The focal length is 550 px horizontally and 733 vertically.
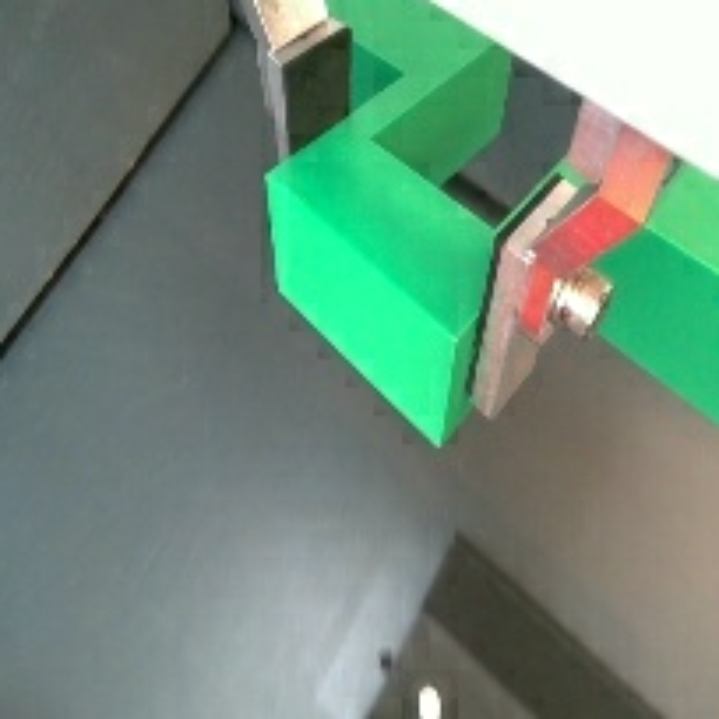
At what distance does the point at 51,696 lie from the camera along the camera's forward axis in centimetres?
28.0

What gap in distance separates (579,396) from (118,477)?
0.858 feet

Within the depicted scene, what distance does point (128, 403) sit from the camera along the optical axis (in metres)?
0.324

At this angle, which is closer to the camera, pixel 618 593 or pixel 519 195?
pixel 618 593

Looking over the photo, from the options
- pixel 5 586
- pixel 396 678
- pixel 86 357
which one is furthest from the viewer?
pixel 86 357

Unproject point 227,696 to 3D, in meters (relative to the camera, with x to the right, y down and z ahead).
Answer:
(-0.067, 0.128, 0.273)

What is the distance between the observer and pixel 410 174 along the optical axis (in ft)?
0.496

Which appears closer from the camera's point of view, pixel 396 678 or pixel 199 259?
pixel 396 678

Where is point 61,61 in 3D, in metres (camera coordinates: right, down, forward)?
(-0.179, -0.134, 0.336)

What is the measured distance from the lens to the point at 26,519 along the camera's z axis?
1.012 feet

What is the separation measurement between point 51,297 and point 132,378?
0.074m

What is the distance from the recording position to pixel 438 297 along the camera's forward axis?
12.8 centimetres

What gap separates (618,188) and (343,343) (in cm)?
8.1

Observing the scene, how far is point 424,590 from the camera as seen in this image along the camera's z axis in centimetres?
28.1

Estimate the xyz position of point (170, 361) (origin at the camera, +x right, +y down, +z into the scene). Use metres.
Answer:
(-0.112, 0.001, 0.330)

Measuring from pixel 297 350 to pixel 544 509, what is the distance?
153 millimetres

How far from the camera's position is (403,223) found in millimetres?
141

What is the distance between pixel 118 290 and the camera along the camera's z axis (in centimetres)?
34.7

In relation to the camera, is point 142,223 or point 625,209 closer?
point 625,209

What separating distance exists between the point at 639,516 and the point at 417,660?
12.9 centimetres

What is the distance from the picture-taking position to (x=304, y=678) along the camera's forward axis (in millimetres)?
273

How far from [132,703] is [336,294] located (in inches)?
8.73

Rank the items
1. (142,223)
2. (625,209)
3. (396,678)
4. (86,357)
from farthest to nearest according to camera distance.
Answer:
(142,223) > (86,357) > (396,678) > (625,209)
